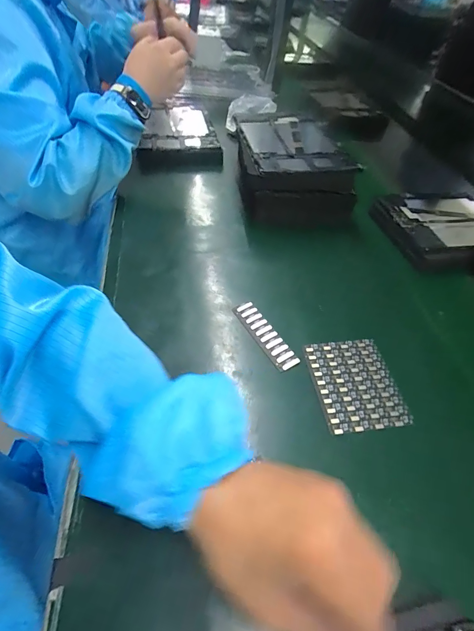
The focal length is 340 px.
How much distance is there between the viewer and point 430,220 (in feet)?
1.69

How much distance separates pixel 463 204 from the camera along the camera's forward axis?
0.57 m

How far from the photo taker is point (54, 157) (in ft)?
1.45

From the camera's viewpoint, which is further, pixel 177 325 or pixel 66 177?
pixel 66 177

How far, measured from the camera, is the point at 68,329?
264 mm

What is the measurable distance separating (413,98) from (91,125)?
118.2 cm

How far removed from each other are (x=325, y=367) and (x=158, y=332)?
0.18m

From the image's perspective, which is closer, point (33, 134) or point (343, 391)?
point (343, 391)

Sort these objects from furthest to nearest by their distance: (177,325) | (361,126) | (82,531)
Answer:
(361,126), (177,325), (82,531)

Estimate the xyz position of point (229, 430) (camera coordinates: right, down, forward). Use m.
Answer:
(-0.005, 0.072, 0.209)

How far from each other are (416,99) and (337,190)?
1031 millimetres

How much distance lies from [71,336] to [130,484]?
125 millimetres

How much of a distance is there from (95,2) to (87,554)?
1.19m

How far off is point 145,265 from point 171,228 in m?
0.10

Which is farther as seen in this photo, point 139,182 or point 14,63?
point 139,182

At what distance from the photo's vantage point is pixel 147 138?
62.0 centimetres

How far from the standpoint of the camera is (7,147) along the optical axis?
0.45 m

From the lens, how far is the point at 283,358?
13.76 inches

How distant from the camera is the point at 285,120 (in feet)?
1.92

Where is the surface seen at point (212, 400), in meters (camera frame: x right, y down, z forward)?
(-0.016, 0.055, 0.215)

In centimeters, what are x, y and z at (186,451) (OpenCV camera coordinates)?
(-3.0, 8.1, 19.9)

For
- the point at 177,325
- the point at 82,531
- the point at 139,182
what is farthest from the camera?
the point at 139,182

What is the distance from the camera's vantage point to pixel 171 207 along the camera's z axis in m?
0.55
